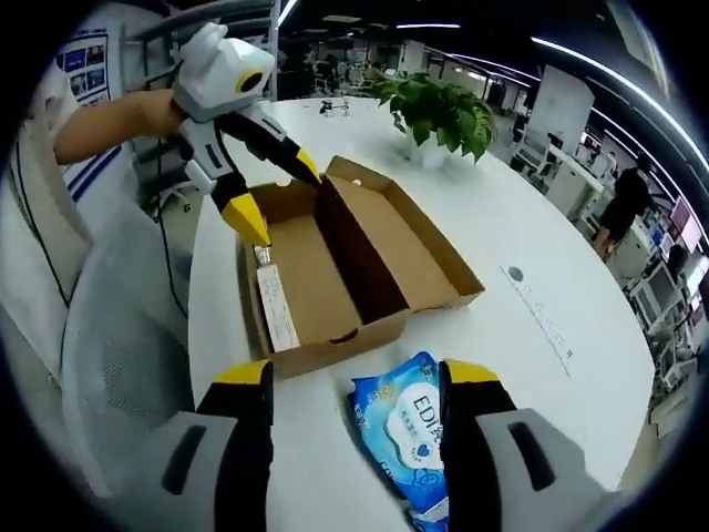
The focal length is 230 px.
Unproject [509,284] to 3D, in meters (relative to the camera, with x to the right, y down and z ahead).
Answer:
(0.299, 0.044, 0.382)

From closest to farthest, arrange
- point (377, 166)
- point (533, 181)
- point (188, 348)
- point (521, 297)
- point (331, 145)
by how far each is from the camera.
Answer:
point (188, 348) → point (521, 297) → point (377, 166) → point (331, 145) → point (533, 181)

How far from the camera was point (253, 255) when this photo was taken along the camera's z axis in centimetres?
33.1

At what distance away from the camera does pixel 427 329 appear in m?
0.31

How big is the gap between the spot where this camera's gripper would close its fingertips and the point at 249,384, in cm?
7.3

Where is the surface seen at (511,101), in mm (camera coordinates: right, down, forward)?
(3687, -3792, 3584)

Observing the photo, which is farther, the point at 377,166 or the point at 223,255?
the point at 377,166

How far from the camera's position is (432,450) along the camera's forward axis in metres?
0.17

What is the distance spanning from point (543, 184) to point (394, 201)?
3.14 meters

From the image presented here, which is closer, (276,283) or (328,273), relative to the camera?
(276,283)

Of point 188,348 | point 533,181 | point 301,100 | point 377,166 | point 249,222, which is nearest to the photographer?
point 249,222

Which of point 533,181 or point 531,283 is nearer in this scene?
point 531,283

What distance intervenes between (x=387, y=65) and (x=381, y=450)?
6.95 m

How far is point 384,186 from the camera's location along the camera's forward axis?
1.573ft

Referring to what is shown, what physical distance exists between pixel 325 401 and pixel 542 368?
352 mm

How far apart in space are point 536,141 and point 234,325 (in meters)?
3.51

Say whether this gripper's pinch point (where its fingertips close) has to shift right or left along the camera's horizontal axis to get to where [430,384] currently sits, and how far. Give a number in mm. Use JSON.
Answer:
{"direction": "right", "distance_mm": 73}

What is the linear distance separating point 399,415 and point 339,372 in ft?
0.30

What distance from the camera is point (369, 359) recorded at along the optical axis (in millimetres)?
278

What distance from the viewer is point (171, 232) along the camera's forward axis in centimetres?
140.8

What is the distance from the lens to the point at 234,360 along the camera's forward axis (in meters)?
0.25

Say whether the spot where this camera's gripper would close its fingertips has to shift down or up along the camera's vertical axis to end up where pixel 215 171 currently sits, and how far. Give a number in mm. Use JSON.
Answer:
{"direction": "up", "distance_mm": 124}

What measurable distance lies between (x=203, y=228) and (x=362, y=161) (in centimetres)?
47.1

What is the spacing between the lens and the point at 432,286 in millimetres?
305

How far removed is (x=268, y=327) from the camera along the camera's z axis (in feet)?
0.77

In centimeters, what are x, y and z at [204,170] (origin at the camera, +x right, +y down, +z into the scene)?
(-11.3, -6.9, 13.8)

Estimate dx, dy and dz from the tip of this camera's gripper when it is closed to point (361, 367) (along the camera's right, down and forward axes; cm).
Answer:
(-0.3, 7.7, 14.3)
